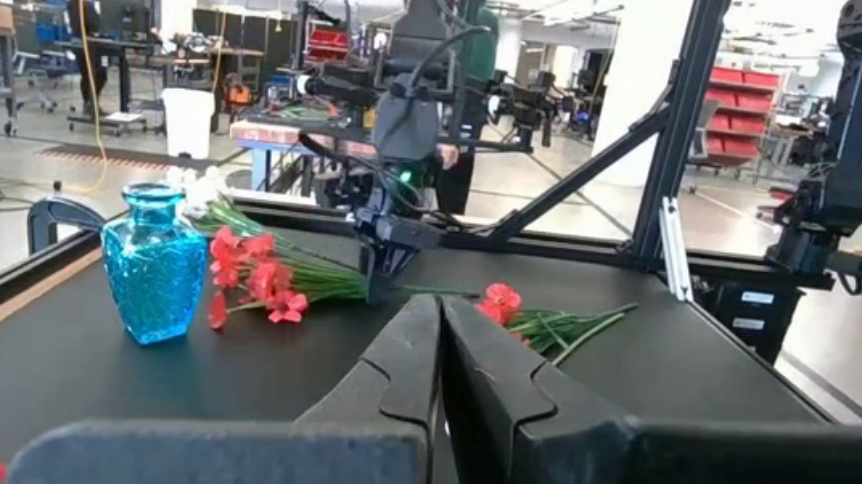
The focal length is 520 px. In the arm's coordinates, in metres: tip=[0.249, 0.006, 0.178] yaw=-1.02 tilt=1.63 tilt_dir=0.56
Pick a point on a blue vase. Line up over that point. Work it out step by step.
Blue vase: at (153, 245)
Spot straight below the gripper: below the picture
Error right in the picture: about -0.195 m
Error up in the picture: about 0.296 m
Picture right, in the arm's axes = (cos(yaw), sin(yaw)) = (cos(-1.02), sin(-1.02)) = (0.523, -0.852)
Picture up, in the arm's axes = (-sin(yaw), cos(yaw)) = (0.852, 0.523)
Move = error right * picture right + error up * picture up = -0.195 * (0.523, -0.852) + 0.296 * (0.852, 0.523) = (0.150, 0.321) m
New position = tip + move = (0.249, 0.006) + (0.150, 0.321) = (0.399, 0.327) m
Distance to move = sqrt(0.150^2 + 0.321^2) = 0.354 m
Lined up before the move (within 0.02 m)? 0.354 >= 0.02, so no
